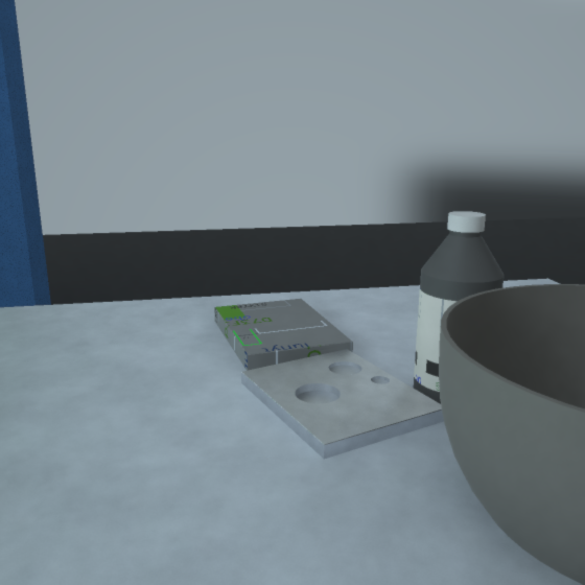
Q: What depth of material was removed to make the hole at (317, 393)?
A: 7mm
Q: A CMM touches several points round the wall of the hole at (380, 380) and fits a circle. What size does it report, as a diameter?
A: 17mm
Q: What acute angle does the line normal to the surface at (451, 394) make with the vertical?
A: 86 degrees
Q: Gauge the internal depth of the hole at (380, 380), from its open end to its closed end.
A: 3mm
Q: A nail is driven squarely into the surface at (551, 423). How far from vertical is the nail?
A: 90 degrees
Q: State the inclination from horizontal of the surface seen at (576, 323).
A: 86 degrees
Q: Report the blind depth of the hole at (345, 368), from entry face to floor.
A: 4mm
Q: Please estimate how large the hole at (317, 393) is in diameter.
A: 40mm
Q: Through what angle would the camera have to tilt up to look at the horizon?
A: 17 degrees
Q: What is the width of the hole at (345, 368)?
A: 32mm
